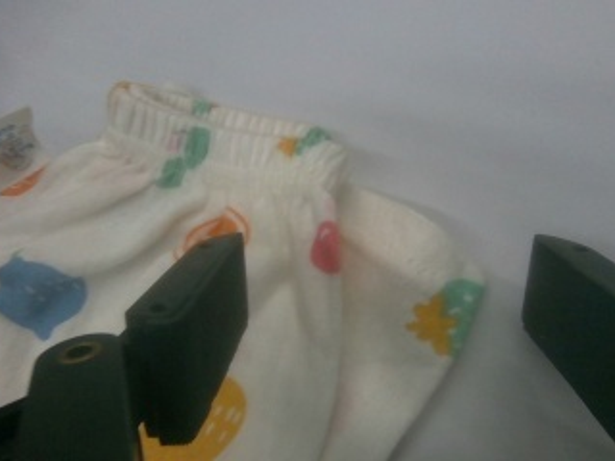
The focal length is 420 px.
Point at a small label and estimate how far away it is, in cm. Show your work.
Position in the image: (6, 141)
Edge pixels: (0, 120), (24, 176)
Apparent span = sqrt((24 - 0)^2 + (176 - 120)^2) = 61 px
Actual span ≈ 2.1 cm
Depth = focal length * actual span / apparent span = 420 * 2.1 / 61 = 14.5 cm
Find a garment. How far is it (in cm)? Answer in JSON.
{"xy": [198, 169], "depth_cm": 13.9}
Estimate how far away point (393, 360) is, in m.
0.105
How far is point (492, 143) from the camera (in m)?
0.137
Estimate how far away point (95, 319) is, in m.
0.136
